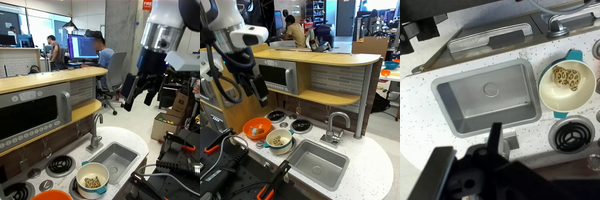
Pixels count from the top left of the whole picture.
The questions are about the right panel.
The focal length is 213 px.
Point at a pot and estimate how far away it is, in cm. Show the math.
Pixel: (563, 102)
Edge pixels: (540, 99), (592, 70)
Size in pixels = sqrt((592 - 540)**2 + (99 - 70)**2) = 60 px
True size ~ 12.1 cm
Distance = focal length * true size / size in pixels = 213 * 12.1 / 60 = 43.0 cm
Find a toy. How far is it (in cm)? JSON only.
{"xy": [568, 77], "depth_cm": 45.0}
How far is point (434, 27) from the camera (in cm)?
34.3
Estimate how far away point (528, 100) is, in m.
0.628
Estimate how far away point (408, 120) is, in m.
0.563
